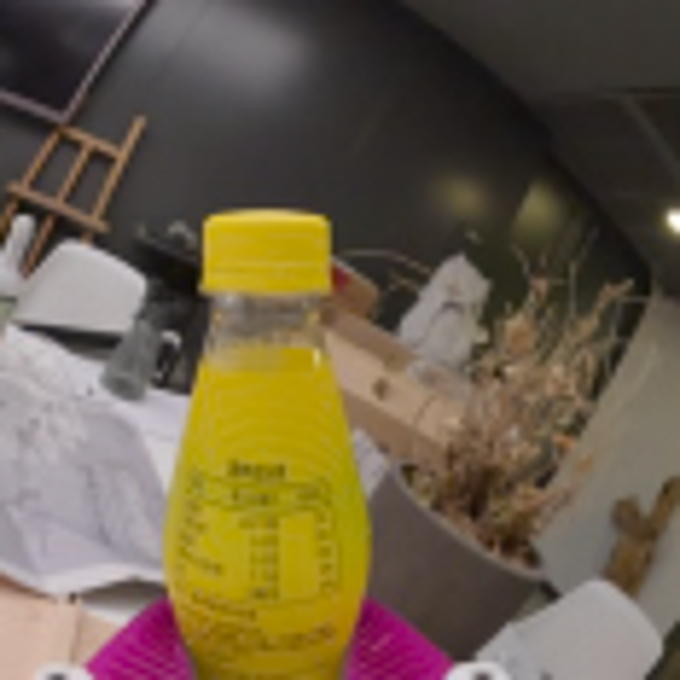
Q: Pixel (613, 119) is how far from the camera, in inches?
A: 92.2 in
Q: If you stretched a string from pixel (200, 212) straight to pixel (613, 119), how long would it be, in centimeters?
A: 230.7 cm
